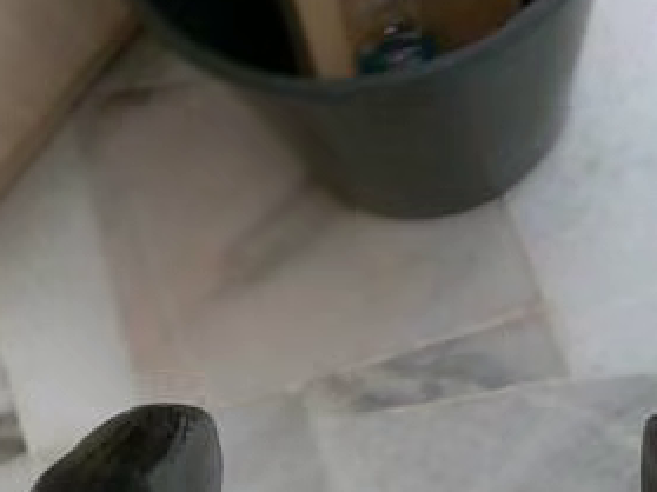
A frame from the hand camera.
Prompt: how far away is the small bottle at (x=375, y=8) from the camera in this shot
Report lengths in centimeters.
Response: approximately 70 centimeters

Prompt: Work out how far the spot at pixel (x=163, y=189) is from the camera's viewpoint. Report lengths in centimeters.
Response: approximately 82 centimeters

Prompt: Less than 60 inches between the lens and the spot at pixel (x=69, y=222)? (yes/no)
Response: yes

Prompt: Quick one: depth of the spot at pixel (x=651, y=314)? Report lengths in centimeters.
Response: approximately 68 centimeters

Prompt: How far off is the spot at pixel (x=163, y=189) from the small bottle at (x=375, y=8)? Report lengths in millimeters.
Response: approximately 245 millimeters

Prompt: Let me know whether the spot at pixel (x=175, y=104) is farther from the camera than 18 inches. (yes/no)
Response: yes

